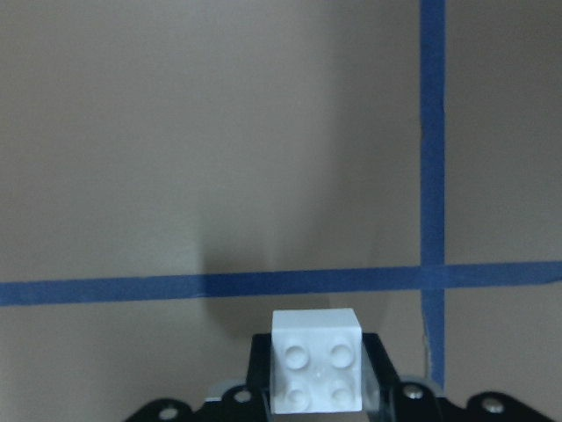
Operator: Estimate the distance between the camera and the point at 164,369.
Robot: 173 millimetres
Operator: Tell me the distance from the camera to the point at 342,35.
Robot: 161 millimetres
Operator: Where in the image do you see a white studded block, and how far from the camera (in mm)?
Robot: 315,360, 142 millimetres
